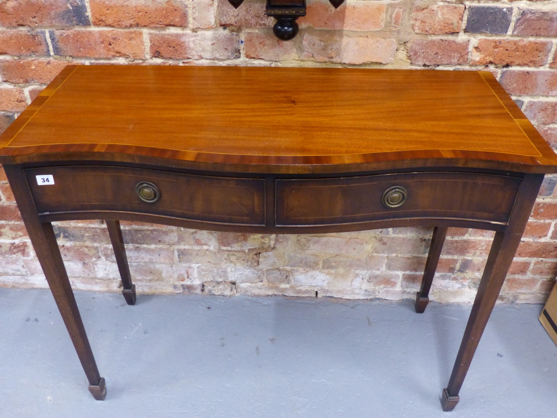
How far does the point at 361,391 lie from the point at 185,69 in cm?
106

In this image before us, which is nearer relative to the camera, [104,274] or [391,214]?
[391,214]

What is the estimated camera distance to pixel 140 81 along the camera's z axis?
1.20 meters

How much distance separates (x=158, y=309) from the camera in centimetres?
171

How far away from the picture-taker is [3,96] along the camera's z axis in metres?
1.42

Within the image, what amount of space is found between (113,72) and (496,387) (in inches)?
56.6

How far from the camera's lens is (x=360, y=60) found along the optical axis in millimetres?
1346

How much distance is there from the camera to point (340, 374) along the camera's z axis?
1.49 metres

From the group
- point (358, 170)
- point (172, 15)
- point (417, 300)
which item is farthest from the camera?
point (417, 300)

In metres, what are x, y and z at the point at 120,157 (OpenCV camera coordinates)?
(-0.30, -0.10, 0.92)

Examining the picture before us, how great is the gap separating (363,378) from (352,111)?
86 centimetres

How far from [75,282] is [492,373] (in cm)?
147

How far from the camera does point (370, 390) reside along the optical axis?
57.1 inches

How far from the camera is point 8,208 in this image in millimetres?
1619

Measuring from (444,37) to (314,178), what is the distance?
651 mm

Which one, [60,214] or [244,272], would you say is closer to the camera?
[60,214]

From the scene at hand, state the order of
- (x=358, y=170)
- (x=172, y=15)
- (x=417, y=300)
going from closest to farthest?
1. (x=358, y=170)
2. (x=172, y=15)
3. (x=417, y=300)

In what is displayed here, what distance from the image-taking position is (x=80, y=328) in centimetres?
130

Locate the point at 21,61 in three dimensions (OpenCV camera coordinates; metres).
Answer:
(-0.73, -0.42, 1.36)

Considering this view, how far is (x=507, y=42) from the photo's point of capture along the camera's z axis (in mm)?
1284

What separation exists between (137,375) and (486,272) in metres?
1.06

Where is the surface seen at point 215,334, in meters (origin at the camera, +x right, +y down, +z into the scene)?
(-0.21, 0.42, 1.62)

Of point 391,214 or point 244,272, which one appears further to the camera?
point 244,272
